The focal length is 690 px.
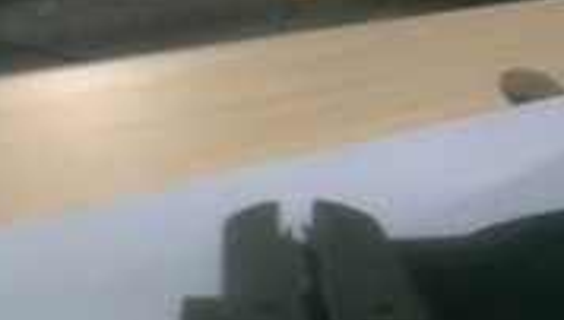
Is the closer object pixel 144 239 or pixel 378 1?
pixel 144 239

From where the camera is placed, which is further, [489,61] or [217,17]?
[217,17]

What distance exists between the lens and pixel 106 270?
0.24 meters

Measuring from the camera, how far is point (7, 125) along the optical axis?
1.003 ft

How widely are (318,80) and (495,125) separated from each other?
0.10 metres

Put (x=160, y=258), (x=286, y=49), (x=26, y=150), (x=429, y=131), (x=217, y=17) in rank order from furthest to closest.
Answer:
(x=217, y=17) → (x=286, y=49) → (x=429, y=131) → (x=26, y=150) → (x=160, y=258)

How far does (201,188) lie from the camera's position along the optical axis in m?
0.28

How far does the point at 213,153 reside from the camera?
1.075 ft

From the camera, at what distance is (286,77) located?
1.250 ft

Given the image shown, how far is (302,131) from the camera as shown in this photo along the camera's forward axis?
354 millimetres

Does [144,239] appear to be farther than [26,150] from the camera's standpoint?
No

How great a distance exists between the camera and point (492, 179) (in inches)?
13.12

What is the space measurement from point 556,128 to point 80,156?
0.800 ft

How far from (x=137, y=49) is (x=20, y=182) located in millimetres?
1147

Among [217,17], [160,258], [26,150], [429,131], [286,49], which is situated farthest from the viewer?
[217,17]

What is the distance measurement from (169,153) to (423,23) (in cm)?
21.2

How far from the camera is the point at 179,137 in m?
0.33

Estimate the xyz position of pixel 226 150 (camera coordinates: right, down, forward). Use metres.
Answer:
(-0.028, -0.004, 0.332)

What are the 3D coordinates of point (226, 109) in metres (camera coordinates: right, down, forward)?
(-0.029, -0.025, 0.351)

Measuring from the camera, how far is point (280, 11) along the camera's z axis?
63.47 inches

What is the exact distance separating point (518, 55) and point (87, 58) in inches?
40.72

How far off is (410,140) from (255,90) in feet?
0.28

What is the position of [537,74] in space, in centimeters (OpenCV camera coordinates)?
(15.7, -5.2, 44.6)
